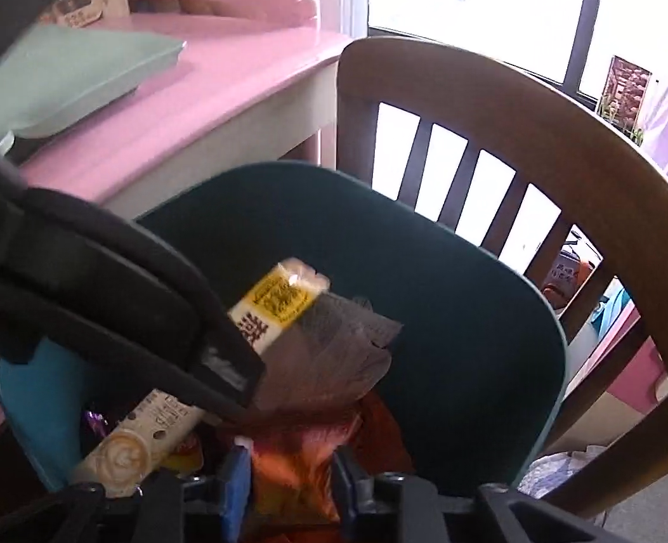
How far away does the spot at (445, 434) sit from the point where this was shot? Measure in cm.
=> approx. 29.5 centimeters
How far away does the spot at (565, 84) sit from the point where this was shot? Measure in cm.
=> approx. 192.7 centimeters
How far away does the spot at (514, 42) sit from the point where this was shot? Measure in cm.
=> approx. 197.2 centimeters
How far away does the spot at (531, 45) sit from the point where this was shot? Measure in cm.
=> approx. 192.2 centimeters
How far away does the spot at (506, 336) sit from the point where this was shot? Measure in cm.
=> approx. 24.3 centimeters
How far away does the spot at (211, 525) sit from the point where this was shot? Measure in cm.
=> approx. 8.6 centimeters
